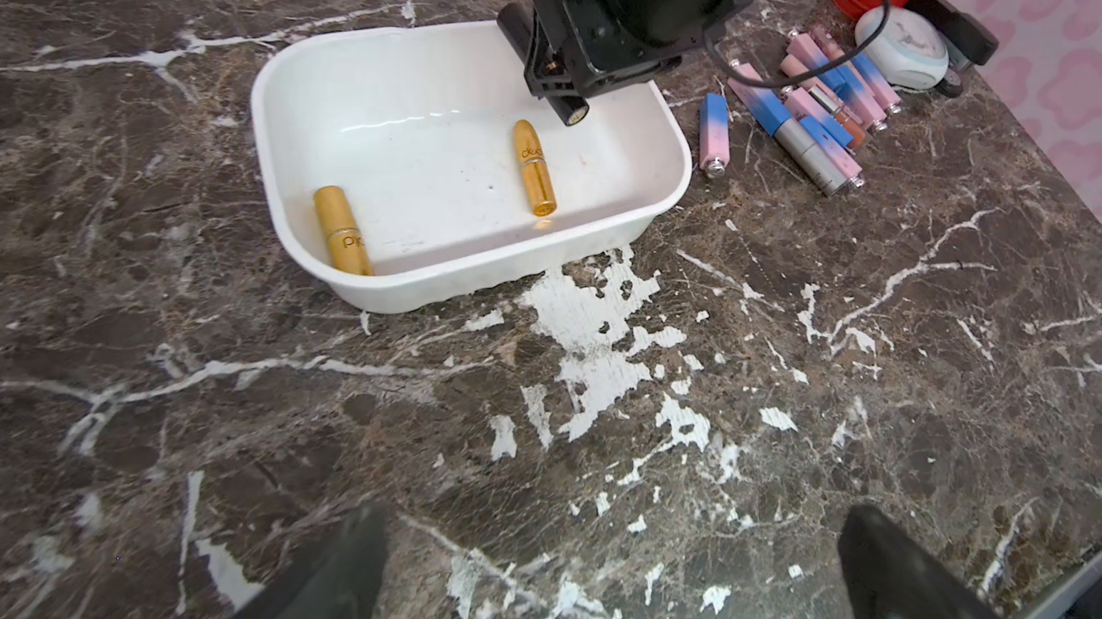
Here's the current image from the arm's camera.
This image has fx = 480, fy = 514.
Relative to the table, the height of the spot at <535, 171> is 2 cm.
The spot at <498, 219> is 0 cm above the table.
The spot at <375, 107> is 2 cm above the table.
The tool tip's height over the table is 19 cm.
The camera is 30 cm above the table.
